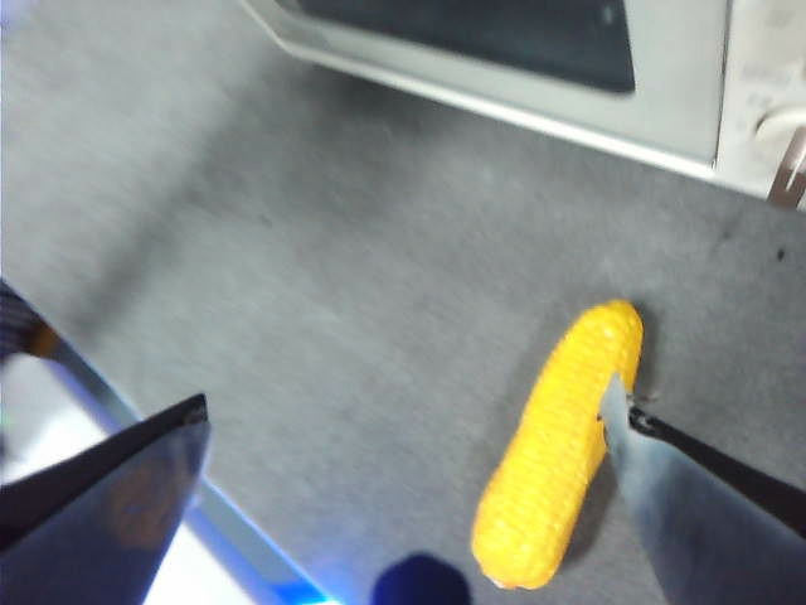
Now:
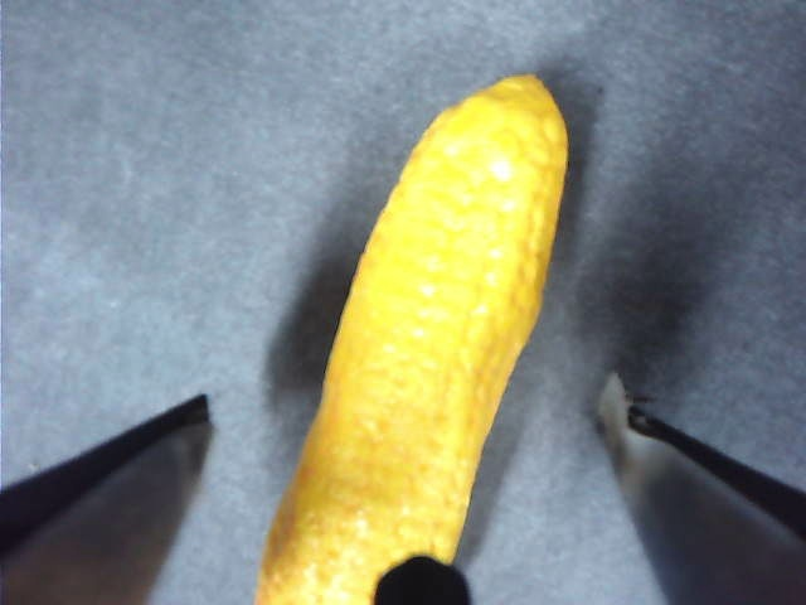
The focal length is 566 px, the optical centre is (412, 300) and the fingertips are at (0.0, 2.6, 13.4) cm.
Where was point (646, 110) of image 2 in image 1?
[686, 321]
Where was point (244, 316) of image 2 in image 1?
[478, 402]
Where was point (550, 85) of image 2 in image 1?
[638, 306]
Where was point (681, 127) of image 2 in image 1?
[705, 330]
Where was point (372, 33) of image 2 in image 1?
[557, 281]
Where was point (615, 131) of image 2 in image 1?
[671, 329]
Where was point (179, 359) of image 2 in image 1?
[442, 420]
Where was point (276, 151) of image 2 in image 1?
[503, 326]
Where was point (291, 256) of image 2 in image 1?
[505, 372]
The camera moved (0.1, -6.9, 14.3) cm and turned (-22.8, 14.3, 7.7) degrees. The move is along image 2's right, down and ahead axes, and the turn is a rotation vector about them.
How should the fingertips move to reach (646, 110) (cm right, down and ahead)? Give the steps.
Same point in image 1: (686, 321)
Lens distortion: small
With the camera's turn undone = (686, 321) rotated by (22.8, -14.3, -7.7) degrees = (525, 66)
Disparity in x = 525 - 646 = -121 px
Pixels from centre = 525 - 412 = 113 px
Depth = (focal length * move right - pixels from centre * move ahead) / disparity = (566 * 0.1 - 113 * 14.3) / (-121) = (56.6 - 1615.9) / (-121) = -1559.3 / (-121) = 12.9 cm
Right of the camera = (x - centre x) * depth / focal length = (646 - 412) * 12.9 / 566 = 5.3 cm
Down from the camera = (y - centre y) * depth / focal length = (110 - 300) * 12.9 / 566 = -4.3 cm
Offset = (right, down, depth) - fingertips = (5.3, -4.3, 12.9) - (0.0, 2.6, 13.4) = (5.3, -6.9, -0.5) cm
Would closing now pinch that exact spot? no
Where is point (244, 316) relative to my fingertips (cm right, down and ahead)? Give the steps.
Same point in image 1: (478, 402)
Lens distortion: small
With the camera's turn undone = (478, 402) rotated by (22.8, -14.3, -7.7) degrees = (332, 173)
Disparity in y = 173 - 316 = -143 px
Pixels from centre = 173 - 300 = -127 px
Depth = (focal length * move down - pixels from centre * move ahead) / disparity = (566 * (-6.9) - (-127) * 14.3) / (-143) = (-3905.4 - (-1816.1)) / (-143) = -2089.3 / (-143) = 14.6 cm
Right of the camera = (x - centre x) * depth / focal length = (244 - 412) * 14.6 / 566 = -4.3 cm
Down from the camera = (y - centre y) * depth / focal length = (316 - 300) * 14.6 / 566 = 0.4 cm
Offset = (right, down, depth) - fingertips = (-4.3, 0.4, 14.6) - (0.0, 2.6, 13.4) = (-4.3, -2.2, 1.2) cm
Would closing now pinch that exact spot? no
